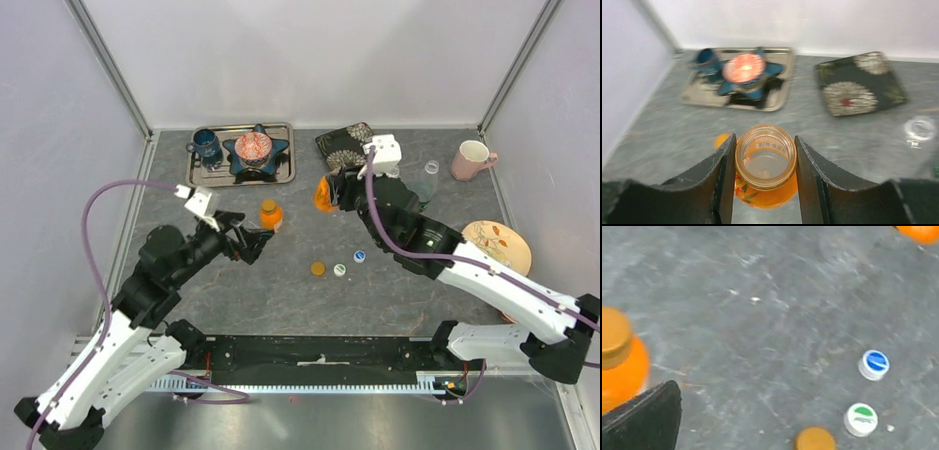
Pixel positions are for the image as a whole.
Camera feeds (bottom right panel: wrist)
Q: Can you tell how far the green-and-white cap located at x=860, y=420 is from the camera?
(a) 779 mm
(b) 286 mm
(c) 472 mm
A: (c) 472 mm
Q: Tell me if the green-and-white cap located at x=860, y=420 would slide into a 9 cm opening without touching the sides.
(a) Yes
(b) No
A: (a) Yes
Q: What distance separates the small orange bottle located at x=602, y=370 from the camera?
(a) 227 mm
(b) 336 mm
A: (b) 336 mm
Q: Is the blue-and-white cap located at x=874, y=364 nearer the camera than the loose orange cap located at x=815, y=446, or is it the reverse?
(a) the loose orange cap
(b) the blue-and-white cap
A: (a) the loose orange cap
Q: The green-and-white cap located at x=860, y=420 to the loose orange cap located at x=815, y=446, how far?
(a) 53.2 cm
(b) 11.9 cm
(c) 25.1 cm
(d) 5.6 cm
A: (d) 5.6 cm
